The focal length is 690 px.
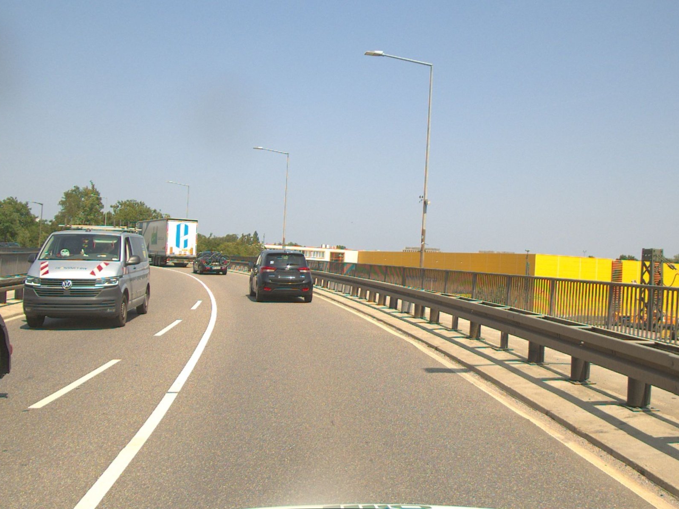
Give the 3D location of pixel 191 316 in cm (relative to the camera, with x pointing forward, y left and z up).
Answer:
(1622, 351, -140)

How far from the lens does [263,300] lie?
20.9 m

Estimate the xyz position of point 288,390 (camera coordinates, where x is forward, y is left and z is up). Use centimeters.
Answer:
(735, 54, -140)

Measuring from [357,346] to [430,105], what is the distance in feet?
55.4

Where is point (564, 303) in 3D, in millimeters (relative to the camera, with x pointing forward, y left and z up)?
(14538, -4778, -983)

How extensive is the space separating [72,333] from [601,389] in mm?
9430

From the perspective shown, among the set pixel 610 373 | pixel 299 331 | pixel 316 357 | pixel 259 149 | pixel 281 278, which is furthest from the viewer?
pixel 259 149

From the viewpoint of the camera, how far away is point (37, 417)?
242 inches

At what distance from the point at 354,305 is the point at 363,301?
1.22m

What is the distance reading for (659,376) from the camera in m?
5.67

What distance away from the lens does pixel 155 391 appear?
7.27m

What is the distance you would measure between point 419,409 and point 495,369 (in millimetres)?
2250

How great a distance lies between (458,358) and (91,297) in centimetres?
773

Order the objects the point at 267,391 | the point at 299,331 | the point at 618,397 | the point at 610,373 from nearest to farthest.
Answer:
1. the point at 618,397
2. the point at 267,391
3. the point at 610,373
4. the point at 299,331

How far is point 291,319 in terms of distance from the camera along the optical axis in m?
15.6

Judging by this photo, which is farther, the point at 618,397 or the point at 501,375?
the point at 501,375

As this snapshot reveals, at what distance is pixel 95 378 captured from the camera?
8.03m

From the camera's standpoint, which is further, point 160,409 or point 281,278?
point 281,278

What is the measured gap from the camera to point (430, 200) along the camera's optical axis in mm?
26048

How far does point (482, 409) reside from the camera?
6722 mm

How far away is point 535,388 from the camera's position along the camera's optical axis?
24.0ft

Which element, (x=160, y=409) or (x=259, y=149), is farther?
(x=259, y=149)

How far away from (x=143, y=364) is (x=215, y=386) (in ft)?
6.14
